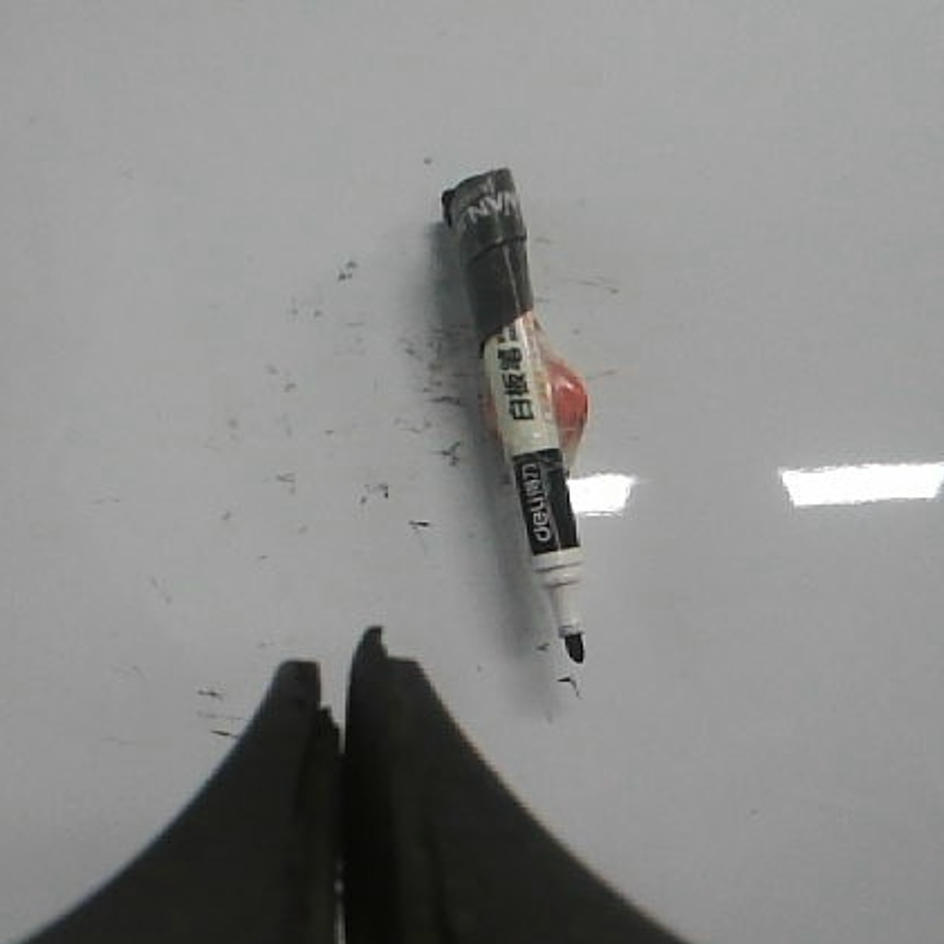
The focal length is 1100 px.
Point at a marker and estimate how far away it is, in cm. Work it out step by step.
Position in the image: (478, 207)
Endpoints: (473, 177), (576, 586)
Size in the image = √((576 - 473)² + (586 - 177)²) = 422 px
Actual size ≈ 11.6 cm
Distance = focal length · actual size / size in the image = 1100 · 11.6 / 422 = 30.2 cm
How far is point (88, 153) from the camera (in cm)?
34.6
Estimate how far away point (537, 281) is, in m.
0.328
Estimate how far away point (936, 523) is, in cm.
31.1
